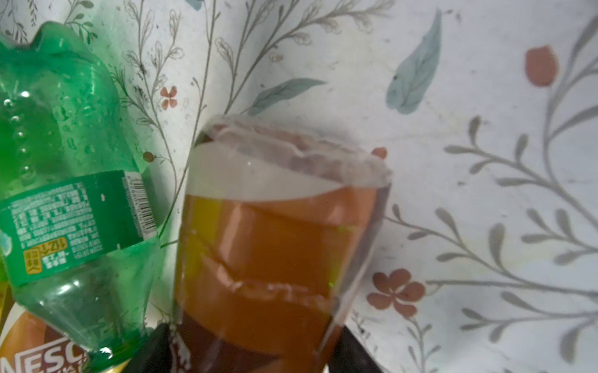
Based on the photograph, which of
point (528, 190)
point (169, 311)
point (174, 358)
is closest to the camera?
point (174, 358)

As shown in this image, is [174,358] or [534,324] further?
[534,324]

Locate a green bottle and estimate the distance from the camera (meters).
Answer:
(61, 158), 0.094 meters

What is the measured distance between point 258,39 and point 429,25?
6.3cm

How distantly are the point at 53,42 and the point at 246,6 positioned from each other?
0.09 meters

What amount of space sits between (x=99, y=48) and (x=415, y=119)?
0.17m

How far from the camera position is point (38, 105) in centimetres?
9.3

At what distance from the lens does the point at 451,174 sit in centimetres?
10.3

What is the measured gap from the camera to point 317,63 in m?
0.11

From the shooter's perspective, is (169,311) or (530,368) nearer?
(530,368)

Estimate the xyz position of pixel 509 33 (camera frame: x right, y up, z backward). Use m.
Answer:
(0.063, 0.044, -0.095)

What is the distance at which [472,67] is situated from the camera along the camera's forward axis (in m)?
0.10

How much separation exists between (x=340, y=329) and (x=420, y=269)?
0.137ft

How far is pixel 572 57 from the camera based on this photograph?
0.09 meters

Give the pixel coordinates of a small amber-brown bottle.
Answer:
(273, 241)

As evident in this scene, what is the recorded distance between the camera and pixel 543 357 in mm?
104

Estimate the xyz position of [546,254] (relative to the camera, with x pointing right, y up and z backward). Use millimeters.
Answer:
(76, -20, -100)

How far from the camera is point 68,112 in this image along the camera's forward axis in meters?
0.10

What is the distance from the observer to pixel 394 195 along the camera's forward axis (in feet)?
0.36
